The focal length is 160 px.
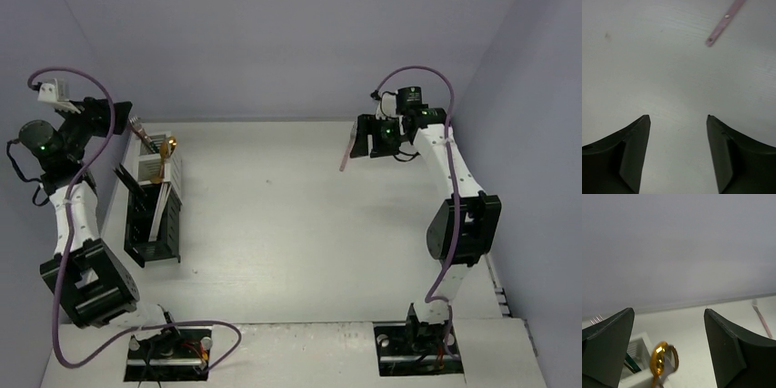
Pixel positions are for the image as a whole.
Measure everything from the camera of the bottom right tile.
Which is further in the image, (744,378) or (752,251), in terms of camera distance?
(752,251)

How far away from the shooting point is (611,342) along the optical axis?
9.6cm

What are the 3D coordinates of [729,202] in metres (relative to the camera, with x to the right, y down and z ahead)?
(0.139, -0.246, 0.442)

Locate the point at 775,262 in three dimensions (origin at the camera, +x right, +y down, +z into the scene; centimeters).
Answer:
(44.7, -13.4, 73.8)

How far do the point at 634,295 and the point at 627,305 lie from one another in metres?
0.05

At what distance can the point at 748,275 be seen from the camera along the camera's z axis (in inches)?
28.61

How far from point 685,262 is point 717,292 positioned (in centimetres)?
26.9

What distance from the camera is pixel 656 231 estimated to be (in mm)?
422

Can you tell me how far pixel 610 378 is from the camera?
96 millimetres

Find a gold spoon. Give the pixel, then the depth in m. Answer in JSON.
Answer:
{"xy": [661, 359], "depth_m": 0.323}

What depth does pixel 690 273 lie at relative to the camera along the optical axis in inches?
22.80

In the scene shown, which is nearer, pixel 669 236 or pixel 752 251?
pixel 669 236

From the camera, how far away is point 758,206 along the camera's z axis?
48.6 centimetres

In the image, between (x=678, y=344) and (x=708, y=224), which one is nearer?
(x=708, y=224)

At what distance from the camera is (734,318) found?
2.257 ft

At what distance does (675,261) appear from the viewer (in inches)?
20.36

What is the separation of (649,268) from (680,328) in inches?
9.73

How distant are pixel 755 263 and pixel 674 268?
37.7cm
